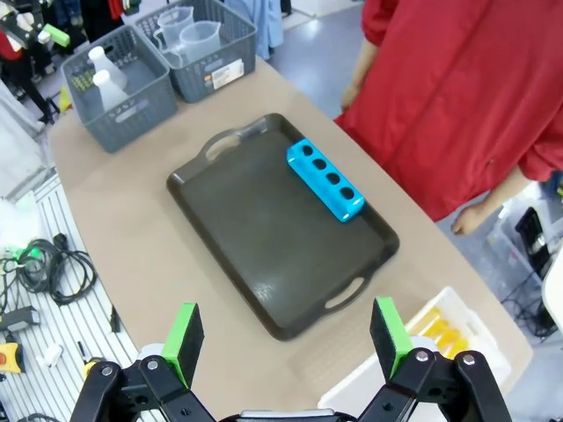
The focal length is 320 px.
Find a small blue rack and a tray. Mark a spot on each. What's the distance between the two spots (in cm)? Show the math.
Small blue rack: at (308, 162), depth ≈ 58.0 cm
Tray: at (288, 255), depth ≈ 57.1 cm
Offset across the image ≈ 17.3 cm
Depth offset = 58.0 − 57.1 = 0.9 cm
Straight-line distance = √(offset across the image² + depth offset²) = √(17.3² + 0.9²) = 17.3 cm
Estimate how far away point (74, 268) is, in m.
0.70
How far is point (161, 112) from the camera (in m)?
0.67
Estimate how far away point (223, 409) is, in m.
0.47
